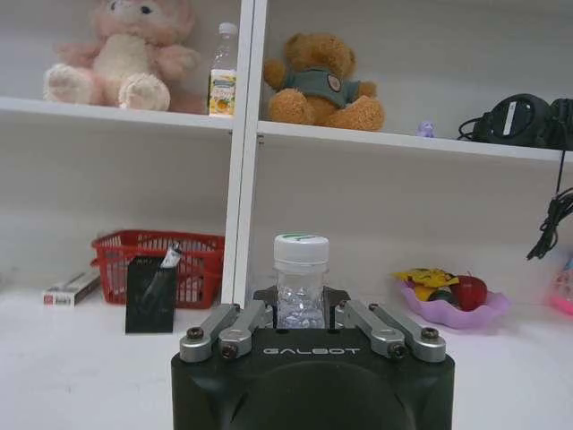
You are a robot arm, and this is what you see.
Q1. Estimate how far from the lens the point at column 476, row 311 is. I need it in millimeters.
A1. 636

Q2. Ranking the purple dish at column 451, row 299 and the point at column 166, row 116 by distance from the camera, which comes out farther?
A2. purple dish at column 451, row 299

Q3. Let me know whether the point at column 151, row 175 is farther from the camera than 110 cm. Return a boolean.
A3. false

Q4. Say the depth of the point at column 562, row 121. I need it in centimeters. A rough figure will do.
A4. 60

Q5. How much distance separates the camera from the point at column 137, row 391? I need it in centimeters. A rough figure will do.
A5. 41

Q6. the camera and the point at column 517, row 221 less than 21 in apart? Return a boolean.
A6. false

